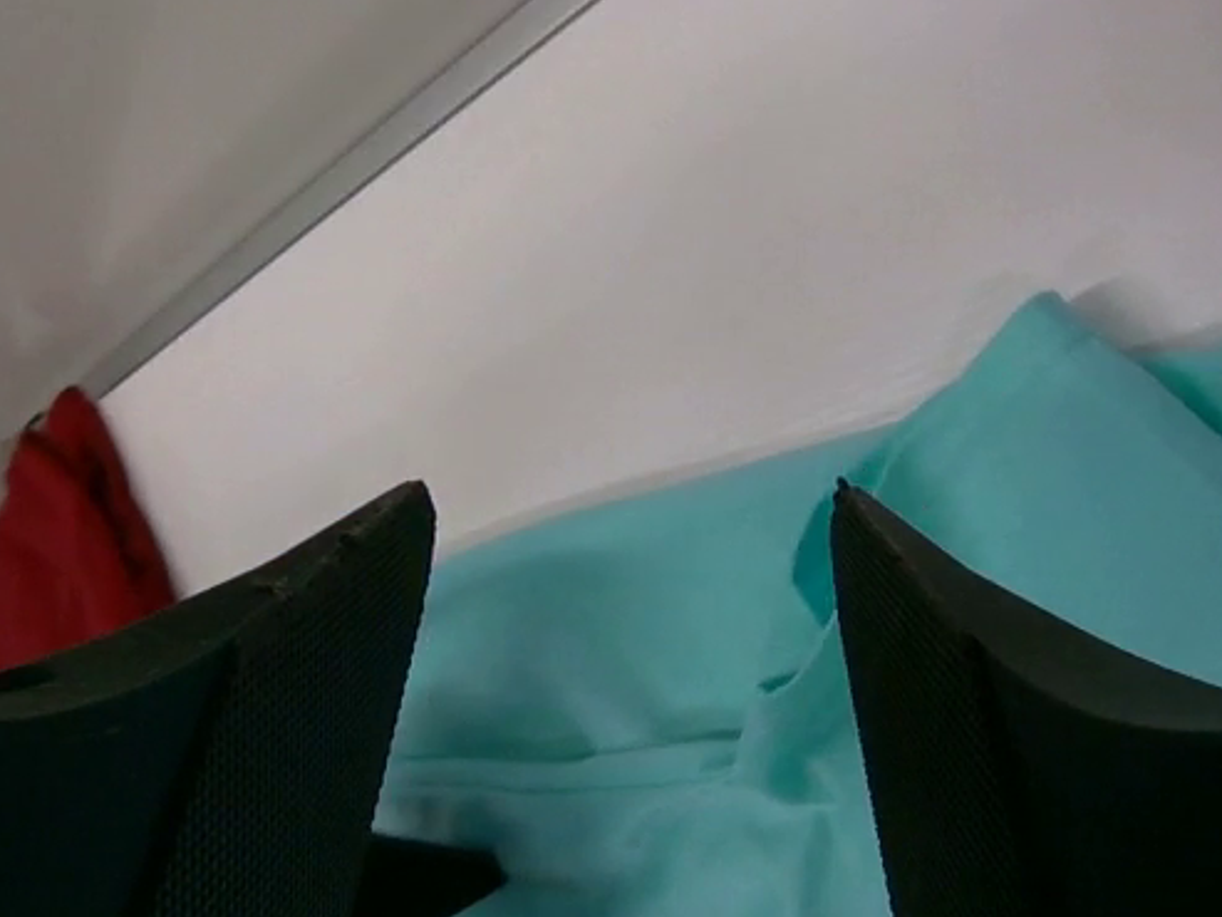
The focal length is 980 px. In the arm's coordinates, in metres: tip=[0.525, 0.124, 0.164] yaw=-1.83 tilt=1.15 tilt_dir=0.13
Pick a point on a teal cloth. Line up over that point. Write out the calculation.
Teal cloth: at (630, 719)
Spot straight below the gripper: (1006, 513)
Error right in the picture ≈ -0.126 m
Error up in the picture ≈ -0.068 m
Picture right, in the arm's axes = (cos(yaw), sin(yaw)) = (cos(-1.83), sin(-1.83)) = (-0.256, -0.967)
Picture up, in the arm's axes = (-sin(yaw), cos(yaw)) = (0.967, -0.256)
Move = error right × picture right + error up × picture up = -0.126 × (-0.256, -0.967) + (-0.068) × (0.967, -0.256) = (-0.034, 0.139) m
Target = tip + move = (0.525, 0.124) + (-0.034, 0.139) = (0.491, 0.263) m
Distance to move = √((-0.034)² + 0.139²) = 0.143 m
Lined up already (within 0.02 m)? 0.143 ≥ 0.02, so no
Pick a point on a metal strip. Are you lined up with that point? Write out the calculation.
Metal strip: at (526, 38)
Spot straight below the gripper: (1006, 513)
Error right in the picture ≈ -0.191 m
Error up in the picture ≈ 0.196 m
Picture right, in the arm's axes = (cos(yaw), sin(yaw)) = (cos(-1.83), sin(-1.83)) = (-0.256, -0.967)
Picture up, in the arm's axes = (-sin(yaw), cos(yaw)) = (0.967, -0.256)
Move = error right × picture right + error up × picture up = -0.191 × (-0.256, -0.967) + 0.196 × (0.967, -0.256) = (0.238, 0.135) m
Target = tip + move = (0.525, 0.124) + (0.238, 0.135) = (0.763, 0.259) m
Distance to move = √(0.238² + 0.135²) = 0.274 m
Lined up (within 0.02 m)? 0.274 ≥ 0.02, so no
